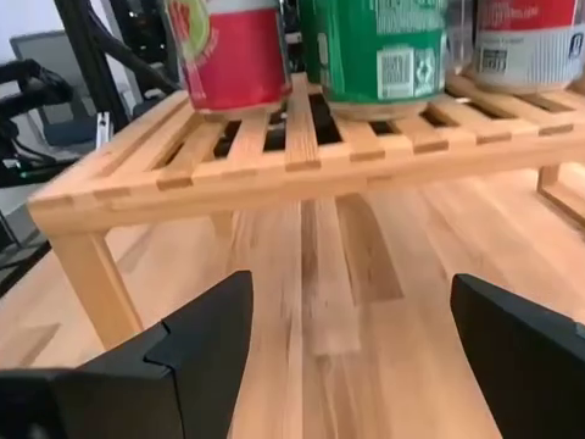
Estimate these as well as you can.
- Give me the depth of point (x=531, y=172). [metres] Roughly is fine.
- Around 0.49 metres.
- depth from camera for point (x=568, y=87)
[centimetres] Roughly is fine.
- Depth: 20 centimetres.
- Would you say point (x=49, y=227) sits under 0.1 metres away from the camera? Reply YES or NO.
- NO
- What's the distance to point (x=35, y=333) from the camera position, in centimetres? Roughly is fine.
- It's 38 centimetres away.
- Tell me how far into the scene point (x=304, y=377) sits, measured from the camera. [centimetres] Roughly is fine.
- Depth: 28 centimetres.
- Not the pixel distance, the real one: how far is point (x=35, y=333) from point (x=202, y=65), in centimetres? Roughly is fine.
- Just about 30 centimetres.
